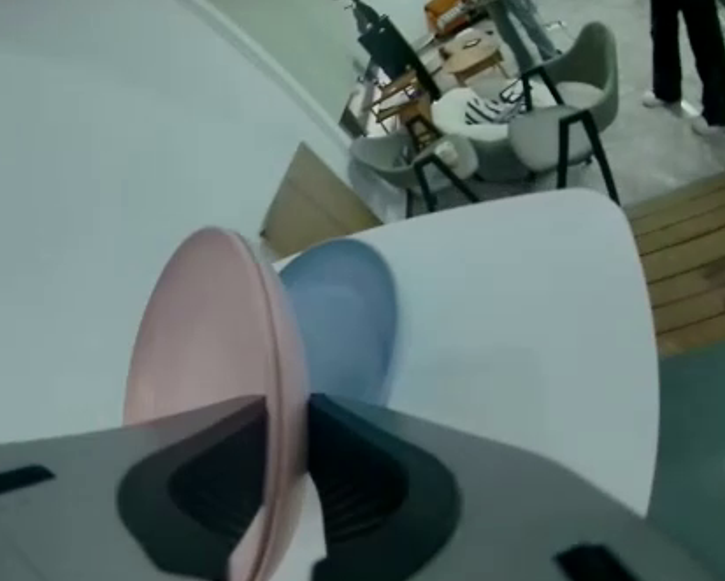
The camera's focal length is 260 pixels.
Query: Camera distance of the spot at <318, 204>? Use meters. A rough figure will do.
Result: Depth: 1.02 m.
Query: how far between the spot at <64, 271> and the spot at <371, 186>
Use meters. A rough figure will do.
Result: Around 1.45 m, point to point.
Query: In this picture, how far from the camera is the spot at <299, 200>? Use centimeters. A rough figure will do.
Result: It's about 93 cm away.
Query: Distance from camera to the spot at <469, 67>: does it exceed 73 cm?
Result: yes
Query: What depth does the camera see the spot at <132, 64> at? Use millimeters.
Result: The depth is 455 mm.
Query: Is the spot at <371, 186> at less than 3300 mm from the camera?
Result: yes
